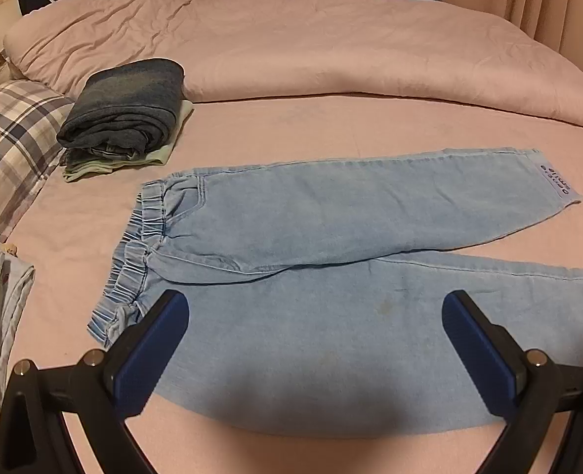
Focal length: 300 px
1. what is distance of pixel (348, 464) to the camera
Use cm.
19.5 centimeters
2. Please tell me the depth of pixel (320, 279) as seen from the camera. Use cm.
30.9 centimeters
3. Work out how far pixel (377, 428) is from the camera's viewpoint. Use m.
0.212 meters
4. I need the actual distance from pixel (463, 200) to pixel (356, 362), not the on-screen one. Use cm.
25.7 centimeters
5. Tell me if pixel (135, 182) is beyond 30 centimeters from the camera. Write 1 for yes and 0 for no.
1
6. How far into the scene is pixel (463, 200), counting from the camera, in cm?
35.9 centimeters
